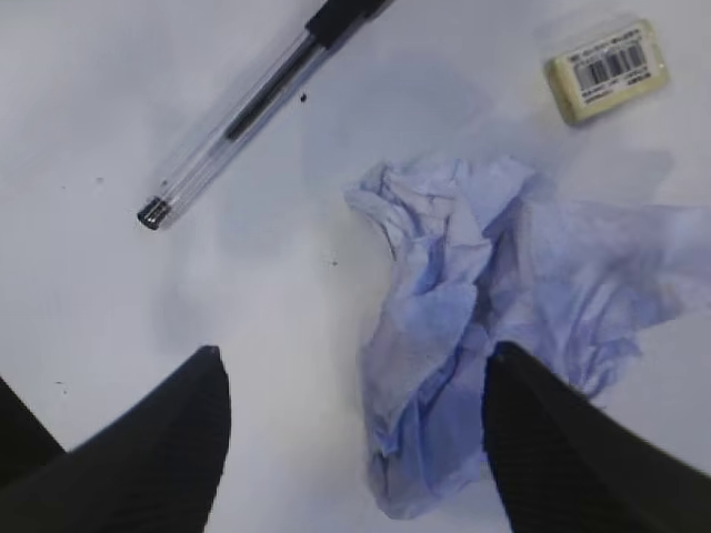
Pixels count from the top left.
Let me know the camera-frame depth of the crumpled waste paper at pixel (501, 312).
approx. 15.6 centimeters

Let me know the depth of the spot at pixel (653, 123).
approx. 18.8 centimeters

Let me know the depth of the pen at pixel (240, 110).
approx. 18.6 centimeters

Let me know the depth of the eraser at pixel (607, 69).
approx. 17.5 centimeters

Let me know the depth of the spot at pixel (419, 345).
approx. 13.5 centimeters

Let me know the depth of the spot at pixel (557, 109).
approx. 18.7 centimeters

